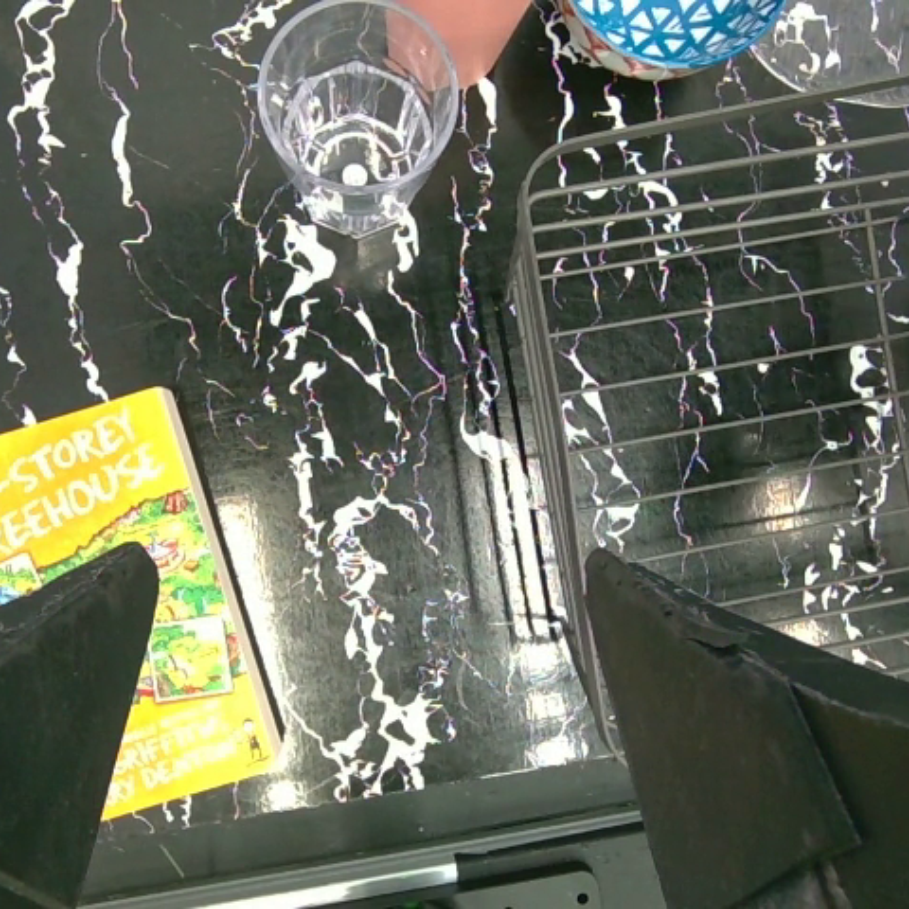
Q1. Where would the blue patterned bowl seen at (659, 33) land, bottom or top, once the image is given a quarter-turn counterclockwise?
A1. top

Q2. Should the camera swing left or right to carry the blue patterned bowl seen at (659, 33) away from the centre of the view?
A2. left

